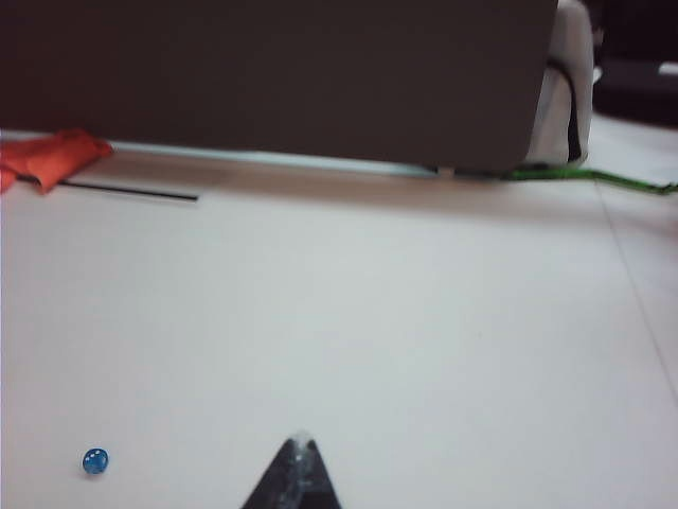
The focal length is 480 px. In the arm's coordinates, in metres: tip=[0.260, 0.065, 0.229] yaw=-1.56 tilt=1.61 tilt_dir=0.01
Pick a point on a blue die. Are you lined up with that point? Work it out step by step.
Blue die: at (95, 461)
Where the gripper would land, going straight down: below the image
Offset right in the image ≈ -0.163 m
Offset up in the image ≈ 0.143 m
Image right, in the arm's axes = (cos(yaw), sin(yaw)) = (cos(-1.56), sin(-1.56)) = (0.011, -1.000)
Image up, in the arm's axes = (-sin(yaw), cos(yaw)) = (1.000, 0.011)
Move = offset right · image right + offset up · image up = -0.163 · (0.011, -1.000) + 0.143 · (1.000, 0.011) = (0.141, 0.165) m
New position = tip + move = (0.260, 0.065) + (0.141, 0.165) = (0.401, 0.230) m
Length of the move = √(0.141² + 0.165²) = 0.217 m
Lined up (within 0.02 m)? 0.217 ≥ 0.02, so no
